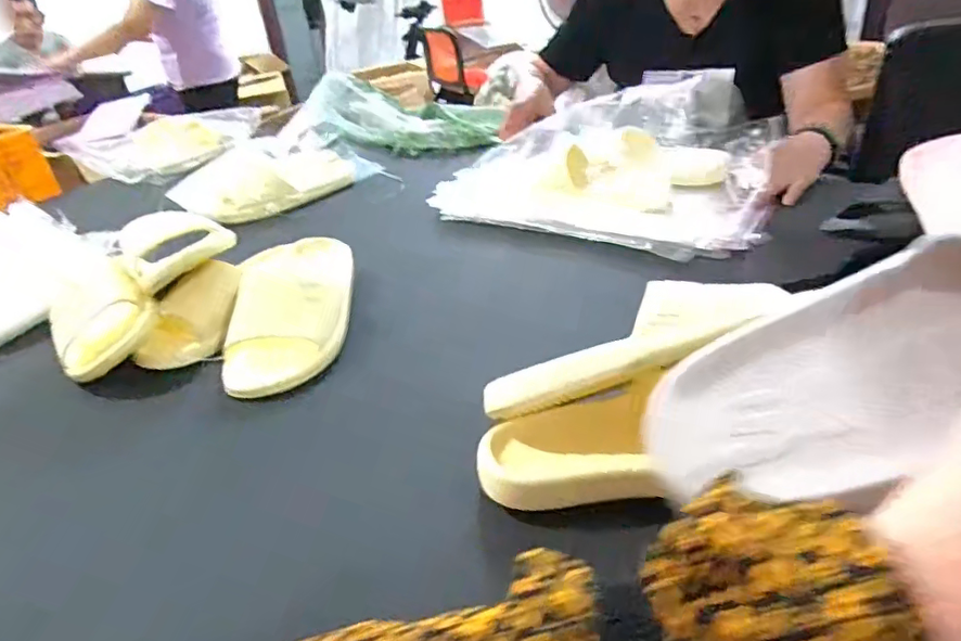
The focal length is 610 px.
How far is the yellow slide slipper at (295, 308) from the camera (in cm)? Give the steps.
Opposite edges: (284, 244), (284, 392)
True span parallel to the image plane ≈ 15.4 cm
Span in pixels = 392 − 244 = 148 px
Depth = focal length × true span ÷ span in pixels = 610 × 15.4 ÷ 148 = 63.5 cm
